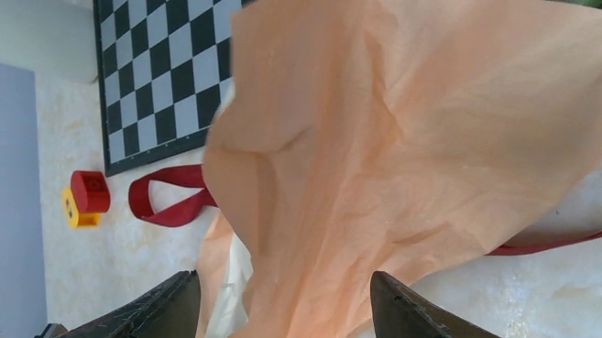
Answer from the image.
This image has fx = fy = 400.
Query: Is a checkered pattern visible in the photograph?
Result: Yes, it is visible.
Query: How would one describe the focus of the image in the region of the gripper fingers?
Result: Slightly soft
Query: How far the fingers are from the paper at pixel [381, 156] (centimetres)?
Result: Approximately 12.7 cm.
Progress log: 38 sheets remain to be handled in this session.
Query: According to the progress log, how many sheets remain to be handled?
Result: There are 38 sheets remaining to be handled.
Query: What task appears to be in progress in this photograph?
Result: The gripper appears to be handling a thin, crumpled peach-coloured sheet.
